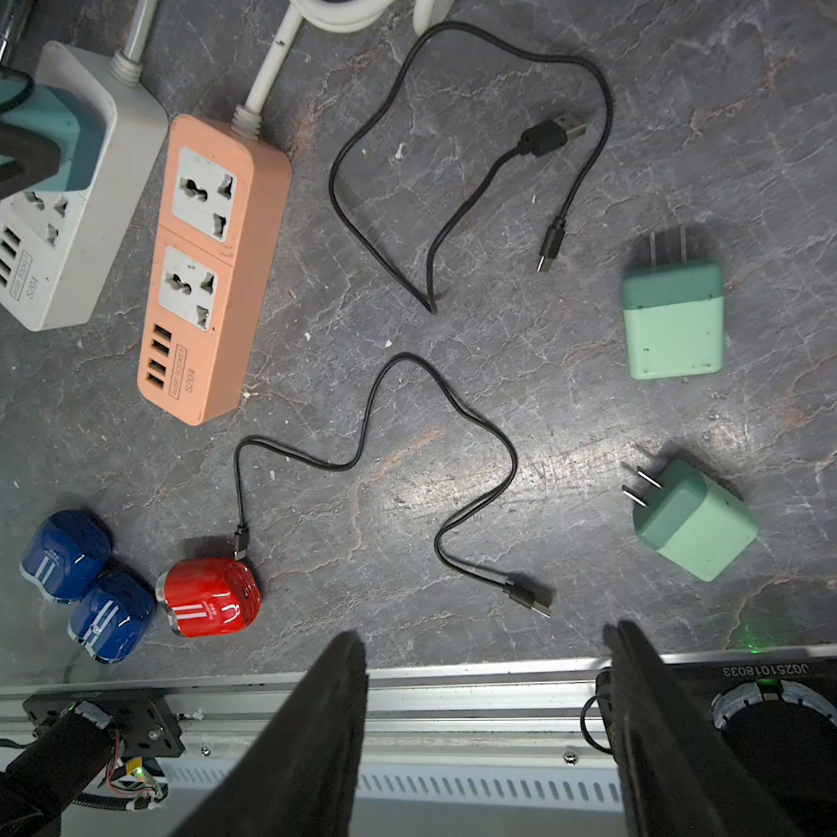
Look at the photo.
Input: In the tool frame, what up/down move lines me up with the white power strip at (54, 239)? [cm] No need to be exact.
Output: 5 up
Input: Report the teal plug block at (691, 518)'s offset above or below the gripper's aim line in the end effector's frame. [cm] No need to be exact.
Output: 6 down
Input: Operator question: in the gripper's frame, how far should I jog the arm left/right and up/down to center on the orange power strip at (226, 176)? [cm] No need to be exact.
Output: 13 to the left and 8 up
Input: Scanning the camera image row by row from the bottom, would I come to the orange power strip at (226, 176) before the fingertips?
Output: no
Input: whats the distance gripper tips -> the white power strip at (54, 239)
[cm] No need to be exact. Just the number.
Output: 34
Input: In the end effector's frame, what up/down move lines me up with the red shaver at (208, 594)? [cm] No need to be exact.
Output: 17 down
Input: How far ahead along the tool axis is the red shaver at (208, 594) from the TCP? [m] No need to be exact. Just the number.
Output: 0.18
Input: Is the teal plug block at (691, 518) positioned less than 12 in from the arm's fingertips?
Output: yes
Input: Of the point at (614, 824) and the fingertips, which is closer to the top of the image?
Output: the fingertips
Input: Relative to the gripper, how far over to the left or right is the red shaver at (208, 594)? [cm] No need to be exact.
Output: 20 to the left
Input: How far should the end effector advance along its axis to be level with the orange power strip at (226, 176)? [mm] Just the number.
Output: 195
